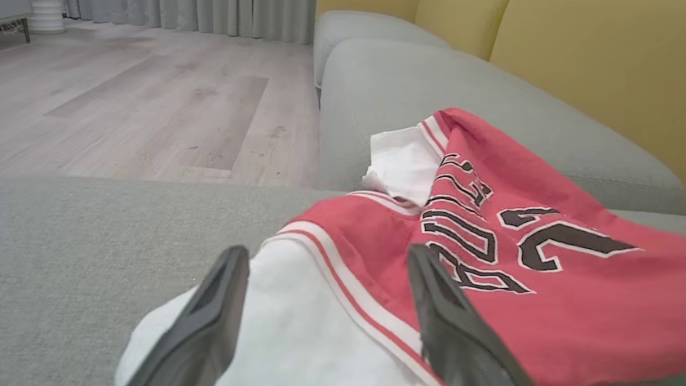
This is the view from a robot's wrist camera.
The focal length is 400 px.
How far does the point at (28, 37) lie from the point of view of this shot? Tell me briefly.
The point at (28, 37) sits about 2309mm away.

How much more depth does the point at (355, 213) have than the sleeve seen at (293, 371)? Tell me briefly.
Estimated 79mm.

Estimate depth: the point at (464, 183). Tell me briefly.
I'd estimate 329mm.

What's the as-the-crow-flies distance from the point at (280, 126) to the yellow backrest seen at (659, 62)? Tell me briefly.
The distance is about 1161mm.

Which has the larger distance to the camera, the yellow backrest seen at (659, 62) or the point at (569, 291)? Tell me briefly.
The farther one is the yellow backrest seen at (659, 62).

